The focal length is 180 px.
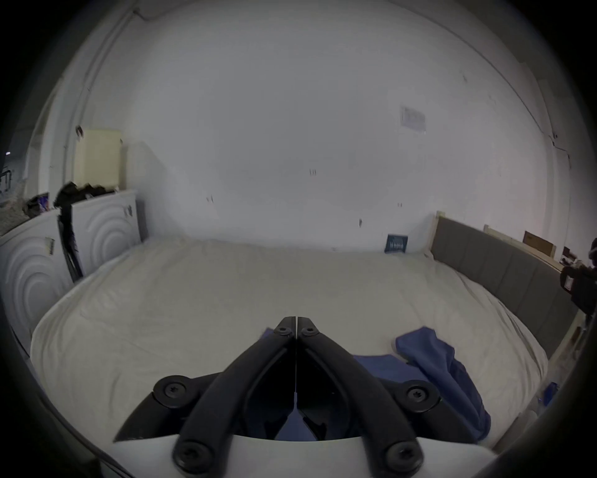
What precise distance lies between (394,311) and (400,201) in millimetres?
818

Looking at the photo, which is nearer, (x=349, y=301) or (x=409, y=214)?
(x=349, y=301)

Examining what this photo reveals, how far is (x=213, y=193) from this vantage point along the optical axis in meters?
1.033

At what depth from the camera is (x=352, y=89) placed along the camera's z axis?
2.724 ft

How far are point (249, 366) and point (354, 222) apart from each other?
1.120 m

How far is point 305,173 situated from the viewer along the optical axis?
100.8 cm

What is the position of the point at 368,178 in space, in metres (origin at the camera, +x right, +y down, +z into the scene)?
(0.439, -0.386, 1.014)

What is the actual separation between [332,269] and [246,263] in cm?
40.3

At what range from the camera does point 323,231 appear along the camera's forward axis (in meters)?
1.116

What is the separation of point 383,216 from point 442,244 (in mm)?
465

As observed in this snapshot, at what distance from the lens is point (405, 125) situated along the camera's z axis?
89.3cm

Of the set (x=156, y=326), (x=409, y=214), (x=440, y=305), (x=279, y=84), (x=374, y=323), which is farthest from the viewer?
(x=409, y=214)

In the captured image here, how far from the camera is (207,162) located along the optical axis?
971 mm

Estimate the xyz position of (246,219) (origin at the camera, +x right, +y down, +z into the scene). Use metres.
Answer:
(-0.332, -0.131, 1.085)

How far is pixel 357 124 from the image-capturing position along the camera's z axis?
910mm

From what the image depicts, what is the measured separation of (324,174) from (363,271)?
60.3 centimetres

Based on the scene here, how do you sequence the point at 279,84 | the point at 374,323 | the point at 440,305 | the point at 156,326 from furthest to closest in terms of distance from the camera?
1. the point at 279,84
2. the point at 440,305
3. the point at 374,323
4. the point at 156,326

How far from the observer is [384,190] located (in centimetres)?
103.6

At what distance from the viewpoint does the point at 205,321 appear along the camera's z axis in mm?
421

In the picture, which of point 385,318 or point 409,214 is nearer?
point 385,318

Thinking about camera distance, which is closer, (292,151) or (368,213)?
(292,151)

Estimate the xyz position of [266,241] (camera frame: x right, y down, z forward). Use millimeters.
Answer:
(-210, 9, 1128)

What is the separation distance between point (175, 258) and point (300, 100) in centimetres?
113.0
